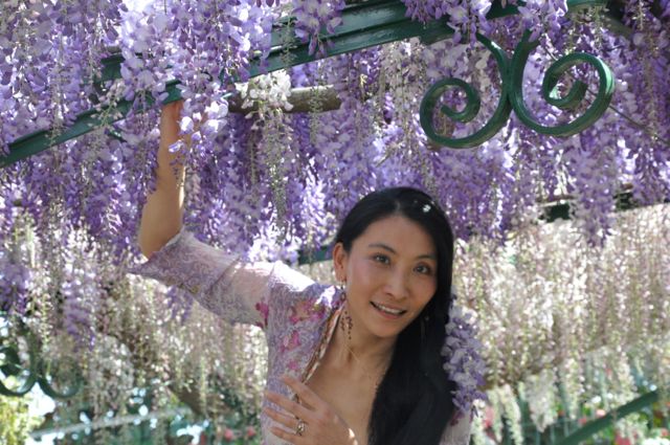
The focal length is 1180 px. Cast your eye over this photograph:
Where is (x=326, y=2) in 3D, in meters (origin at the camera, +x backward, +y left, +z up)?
(-2.14, 0.02, 0.40)

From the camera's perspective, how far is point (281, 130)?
279 cm

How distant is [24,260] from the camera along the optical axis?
455 cm

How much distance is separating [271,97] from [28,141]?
0.56 m

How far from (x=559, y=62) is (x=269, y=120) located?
2.48ft

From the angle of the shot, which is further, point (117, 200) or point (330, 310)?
point (117, 200)

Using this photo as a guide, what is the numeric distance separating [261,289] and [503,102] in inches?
27.6

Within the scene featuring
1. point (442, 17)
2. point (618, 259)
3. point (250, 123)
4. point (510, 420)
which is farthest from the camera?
point (510, 420)

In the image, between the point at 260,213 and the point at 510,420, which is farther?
the point at 510,420

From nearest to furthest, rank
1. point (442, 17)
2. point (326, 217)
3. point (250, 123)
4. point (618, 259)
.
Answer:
point (442, 17) → point (250, 123) → point (326, 217) → point (618, 259)

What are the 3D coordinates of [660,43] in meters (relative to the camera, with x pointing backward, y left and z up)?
(-2.46, -0.68, 0.37)

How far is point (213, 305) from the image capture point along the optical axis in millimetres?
2516

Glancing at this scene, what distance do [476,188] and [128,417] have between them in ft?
10.9

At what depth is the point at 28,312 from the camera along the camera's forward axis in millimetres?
5094

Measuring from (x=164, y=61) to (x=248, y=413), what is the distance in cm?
433

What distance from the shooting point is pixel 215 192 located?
3041mm

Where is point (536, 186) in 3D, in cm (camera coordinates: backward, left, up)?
(-382, -65, 12)

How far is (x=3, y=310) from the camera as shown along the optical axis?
4.70 meters

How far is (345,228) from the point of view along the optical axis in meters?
2.44

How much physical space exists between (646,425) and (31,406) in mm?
3767

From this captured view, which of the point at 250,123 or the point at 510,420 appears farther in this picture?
the point at 510,420

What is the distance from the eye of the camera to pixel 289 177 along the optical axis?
9.93ft

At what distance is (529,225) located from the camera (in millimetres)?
4324
